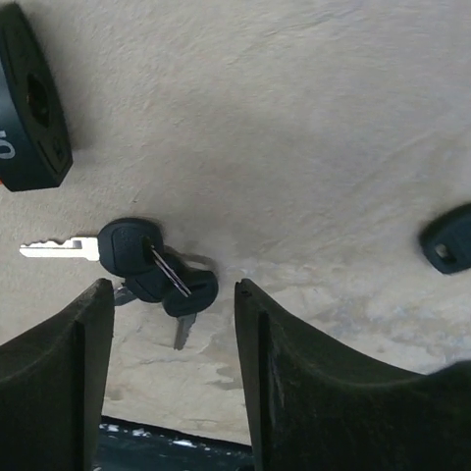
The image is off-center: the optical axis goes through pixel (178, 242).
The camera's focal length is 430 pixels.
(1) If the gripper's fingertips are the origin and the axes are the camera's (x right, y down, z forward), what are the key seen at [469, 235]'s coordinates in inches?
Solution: (4.0, -0.7, -0.2)
